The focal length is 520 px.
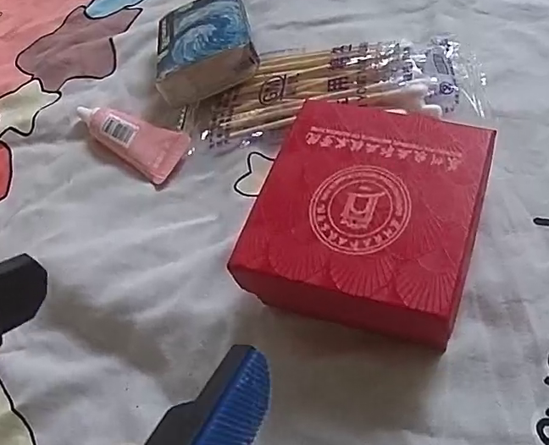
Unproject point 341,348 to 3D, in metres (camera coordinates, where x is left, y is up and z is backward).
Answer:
(-0.021, -0.042, -0.171)

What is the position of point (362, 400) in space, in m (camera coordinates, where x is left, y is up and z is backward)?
(-0.026, -0.058, -0.162)

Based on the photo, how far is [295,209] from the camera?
164mm

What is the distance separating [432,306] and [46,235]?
7.05 inches

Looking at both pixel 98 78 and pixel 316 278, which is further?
pixel 98 78

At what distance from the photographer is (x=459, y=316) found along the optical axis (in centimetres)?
16.6

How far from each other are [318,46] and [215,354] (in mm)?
153

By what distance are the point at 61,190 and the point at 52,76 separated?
0.312 feet

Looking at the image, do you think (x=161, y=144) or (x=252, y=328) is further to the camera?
(x=161, y=144)

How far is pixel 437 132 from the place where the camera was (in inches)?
6.44

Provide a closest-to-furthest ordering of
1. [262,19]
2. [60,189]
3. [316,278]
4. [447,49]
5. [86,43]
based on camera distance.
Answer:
[316,278] < [447,49] < [60,189] < [262,19] < [86,43]

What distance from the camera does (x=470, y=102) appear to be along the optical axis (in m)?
0.21

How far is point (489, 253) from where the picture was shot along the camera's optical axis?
0.573ft

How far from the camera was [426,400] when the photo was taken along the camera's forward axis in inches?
6.15

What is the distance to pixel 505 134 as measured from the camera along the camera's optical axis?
0.648 ft

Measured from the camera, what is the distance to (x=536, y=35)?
22.1 cm

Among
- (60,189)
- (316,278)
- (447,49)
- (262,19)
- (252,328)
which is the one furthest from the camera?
(262,19)

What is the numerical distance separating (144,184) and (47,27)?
0.610 feet

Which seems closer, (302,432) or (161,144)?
(302,432)

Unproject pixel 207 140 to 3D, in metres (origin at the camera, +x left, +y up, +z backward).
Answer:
(0.031, 0.036, -0.233)

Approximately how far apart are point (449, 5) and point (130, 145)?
6.81 inches

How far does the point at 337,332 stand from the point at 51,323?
0.420ft

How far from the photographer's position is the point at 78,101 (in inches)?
10.79
